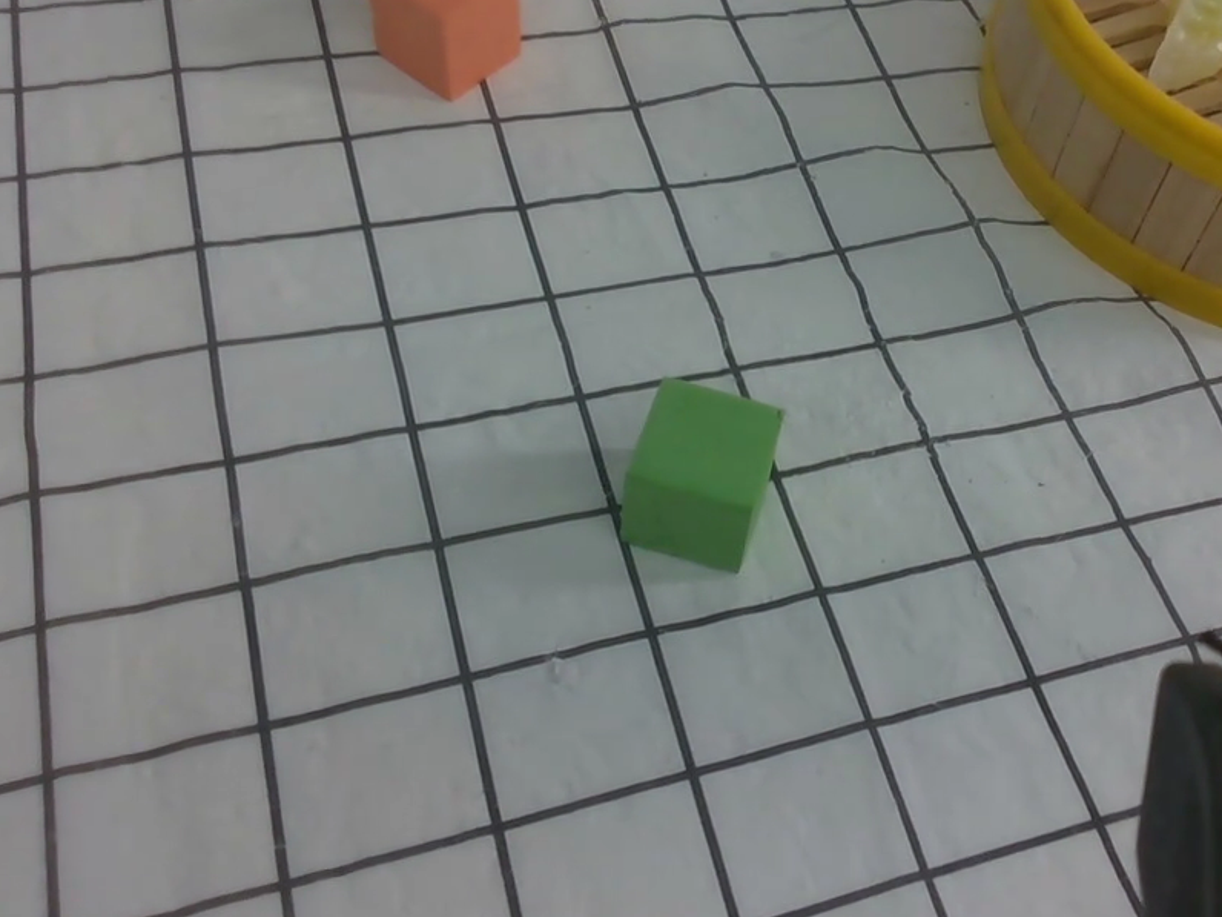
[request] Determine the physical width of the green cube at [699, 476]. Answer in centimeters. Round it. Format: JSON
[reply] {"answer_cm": 3}
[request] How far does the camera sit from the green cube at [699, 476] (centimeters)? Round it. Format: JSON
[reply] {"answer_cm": 35}
